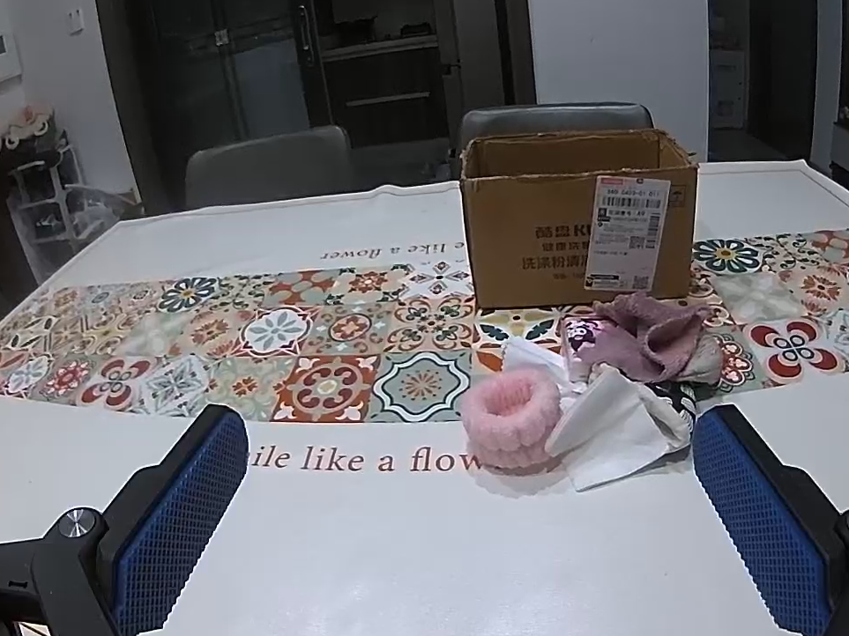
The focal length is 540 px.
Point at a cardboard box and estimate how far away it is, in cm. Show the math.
Pixel: (527, 191)
Edges: (465, 223), (694, 213)
Size in pixels = sqrt((694 - 465)^2 + (223 - 213)^2) = 229 px
Actual size ≈ 22.7 cm
Distance from the camera = focal length * actual size / size in pixels = 540 * 22.7 / 229 = 53.5 cm
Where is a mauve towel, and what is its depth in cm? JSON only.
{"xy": [650, 346], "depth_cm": 41.2}
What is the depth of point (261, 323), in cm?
59.8
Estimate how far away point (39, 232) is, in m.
1.70
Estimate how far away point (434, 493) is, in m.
0.37
